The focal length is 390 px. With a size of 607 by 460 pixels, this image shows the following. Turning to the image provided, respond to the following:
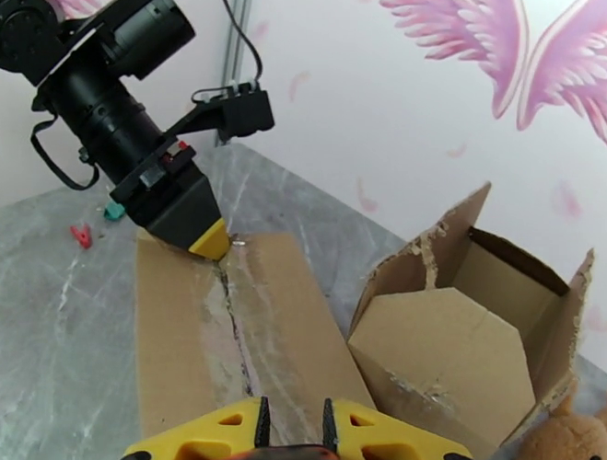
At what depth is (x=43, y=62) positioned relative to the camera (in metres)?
0.196

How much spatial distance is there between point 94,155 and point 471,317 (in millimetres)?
275

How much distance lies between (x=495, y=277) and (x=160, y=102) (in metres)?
0.710

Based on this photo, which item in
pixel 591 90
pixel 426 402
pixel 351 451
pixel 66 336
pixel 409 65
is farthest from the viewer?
pixel 409 65

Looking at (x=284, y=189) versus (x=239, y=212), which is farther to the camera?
(x=284, y=189)

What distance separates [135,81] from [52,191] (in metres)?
0.277

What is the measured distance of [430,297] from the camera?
20.8cm

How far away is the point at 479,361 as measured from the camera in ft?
0.628

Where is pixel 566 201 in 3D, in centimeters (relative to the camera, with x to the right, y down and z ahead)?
(38.9, -3.8, 47.3)

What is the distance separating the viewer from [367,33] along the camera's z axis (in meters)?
0.612

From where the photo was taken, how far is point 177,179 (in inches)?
10.60

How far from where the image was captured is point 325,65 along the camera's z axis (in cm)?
69.0

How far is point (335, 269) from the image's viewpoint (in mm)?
574

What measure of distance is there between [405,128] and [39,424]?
0.662 metres

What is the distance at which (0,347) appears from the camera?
31.8 cm

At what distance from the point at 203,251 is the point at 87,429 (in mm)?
216

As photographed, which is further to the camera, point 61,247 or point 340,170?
point 340,170

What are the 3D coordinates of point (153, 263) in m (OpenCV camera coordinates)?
(-0.110, 0.025, 0.272)

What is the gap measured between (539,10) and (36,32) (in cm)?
59.9

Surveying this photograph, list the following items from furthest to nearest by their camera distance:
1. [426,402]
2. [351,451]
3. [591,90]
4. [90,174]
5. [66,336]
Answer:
[90,174] → [591,90] → [66,336] → [426,402] → [351,451]

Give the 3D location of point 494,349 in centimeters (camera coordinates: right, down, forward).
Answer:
(10.5, 6.6, 18.7)

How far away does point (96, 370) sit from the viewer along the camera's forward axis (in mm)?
344

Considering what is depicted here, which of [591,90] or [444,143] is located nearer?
[591,90]
